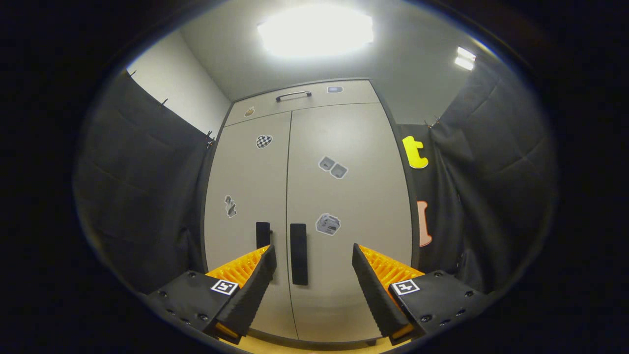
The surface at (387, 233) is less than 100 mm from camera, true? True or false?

False

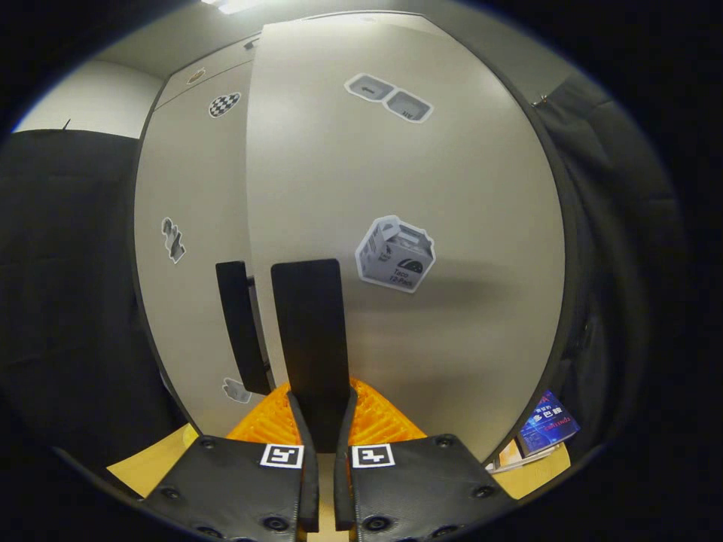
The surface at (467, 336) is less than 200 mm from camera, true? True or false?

True

